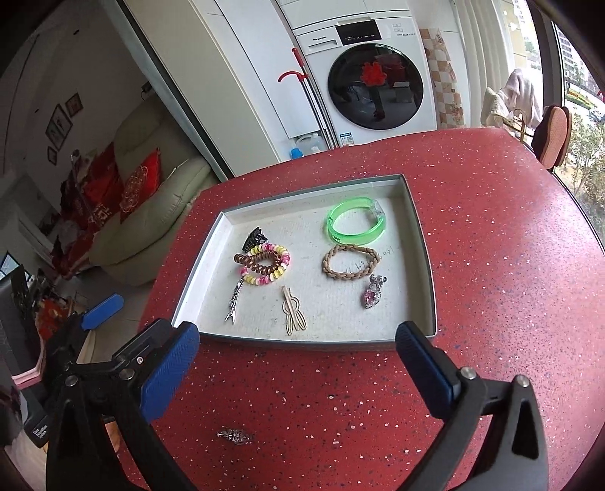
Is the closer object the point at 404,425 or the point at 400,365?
the point at 404,425

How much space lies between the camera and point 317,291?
24.9cm

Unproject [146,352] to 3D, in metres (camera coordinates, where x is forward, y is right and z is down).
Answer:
(0.121, -0.099, 0.062)

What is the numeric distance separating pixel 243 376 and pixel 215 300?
0.391ft

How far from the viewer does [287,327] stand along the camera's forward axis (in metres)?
0.24

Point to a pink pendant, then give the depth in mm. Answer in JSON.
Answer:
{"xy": [374, 292], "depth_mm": 213}

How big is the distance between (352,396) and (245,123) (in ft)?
3.39

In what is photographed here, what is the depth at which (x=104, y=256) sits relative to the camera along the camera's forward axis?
3.609ft

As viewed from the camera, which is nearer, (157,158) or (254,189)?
(254,189)

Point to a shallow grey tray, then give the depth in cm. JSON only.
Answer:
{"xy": [419, 243], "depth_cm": 20.8}

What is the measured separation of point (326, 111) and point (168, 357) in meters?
1.23

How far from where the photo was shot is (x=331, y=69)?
836 mm

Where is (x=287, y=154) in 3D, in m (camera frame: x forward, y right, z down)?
(1.170, -0.048, -0.563)

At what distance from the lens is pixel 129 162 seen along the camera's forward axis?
127.4 centimetres

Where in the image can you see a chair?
[554,136]

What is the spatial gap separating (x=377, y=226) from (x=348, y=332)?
0.12 meters

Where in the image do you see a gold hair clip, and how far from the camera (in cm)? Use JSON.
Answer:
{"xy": [293, 315], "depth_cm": 24.1}

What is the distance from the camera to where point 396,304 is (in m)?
0.20

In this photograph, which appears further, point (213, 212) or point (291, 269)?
point (213, 212)

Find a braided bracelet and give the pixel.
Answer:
(349, 263)

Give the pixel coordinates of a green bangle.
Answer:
(355, 224)

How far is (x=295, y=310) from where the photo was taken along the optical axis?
9.65 inches

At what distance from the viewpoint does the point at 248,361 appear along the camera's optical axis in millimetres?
232
